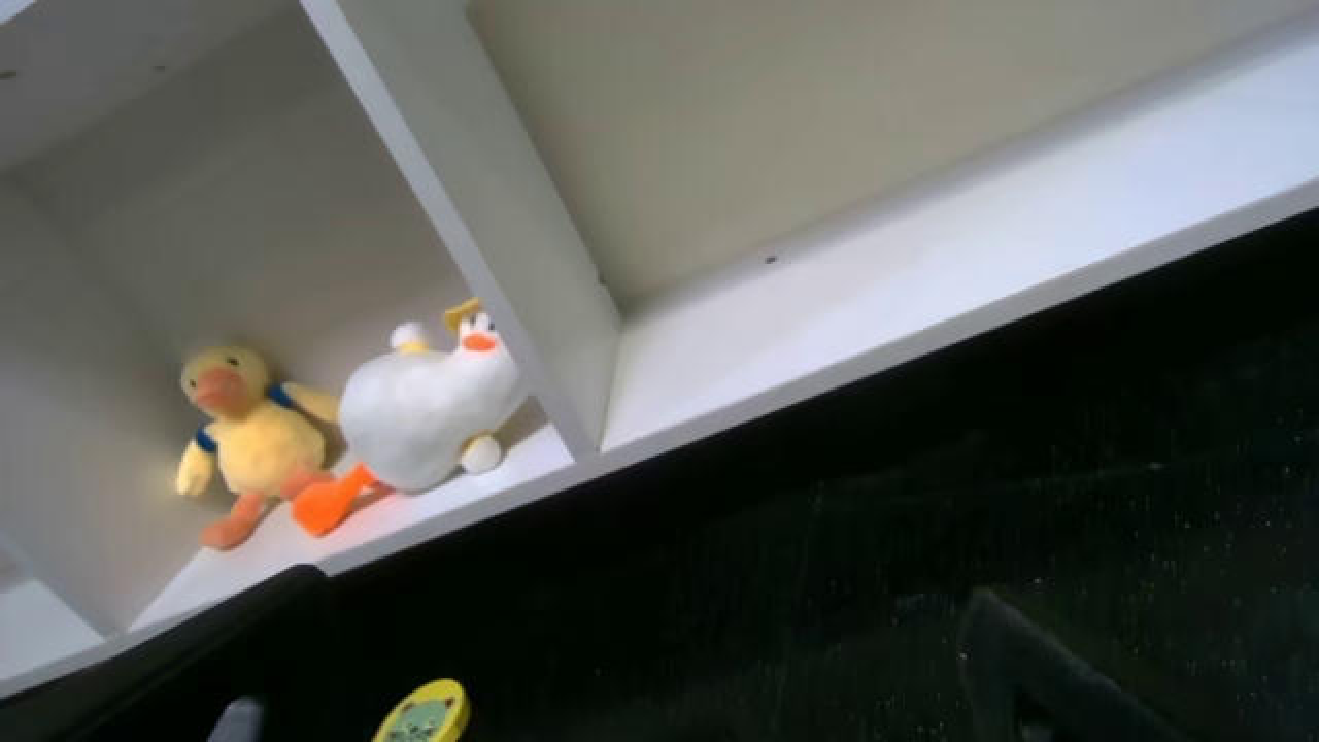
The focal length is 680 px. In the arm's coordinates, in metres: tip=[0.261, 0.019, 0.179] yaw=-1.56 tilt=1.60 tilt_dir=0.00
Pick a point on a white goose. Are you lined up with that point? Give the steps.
White goose: pixel (423, 413)
Spot straight below the gripper: below the picture
Error right in the picture ≈ -0.156 m
Error up in the picture ≈ 0.224 m
Picture right, in the arm's axes = (cos(yaw), sin(yaw)) = (cos(-1.56), sin(-1.56)) = (0.011, -1.000)
Picture up, in the arm's axes = (-sin(yaw), cos(yaw)) = (1.000, 0.011)
Move = error right × picture right + error up × picture up = -0.156 × (0.011, -1.000) + 0.224 × (1.000, 0.011) = (0.222, 0.158) m
Target = tip + move = (0.261, 0.019) + (0.222, 0.158) = (0.483, 0.177) m
Length of the move = √(0.222² + 0.158²) = 0.272 m
Lined up (within 0.02 m)? 0.272 ≥ 0.02, so no
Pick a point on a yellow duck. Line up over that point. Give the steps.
Yellow duck: pixel (235, 431)
Spot straight below the gripper: below the picture
Error right in the picture ≈ -0.323 m
Error up in the picture ≈ 0.299 m
Picture right, in the arm's axes = (cos(yaw), sin(yaw)) = (cos(-1.56), sin(-1.56)) = (0.011, -1.000)
Picture up, in the arm's axes = (-sin(yaw), cos(yaw)) = (1.000, 0.011)
Move = error right × picture right + error up × picture up = -0.323 × (0.011, -1.000) + 0.299 × (1.000, 0.011) = (0.295, 0.326) m
Target = tip + move = (0.261, 0.019) + (0.295, 0.326) = (0.556, 0.345) m
Length of the move = √(0.295² + 0.326²) = 0.440 m
Lined up before the move (within 0.02 m)? 0.440 ≥ 0.02, so no
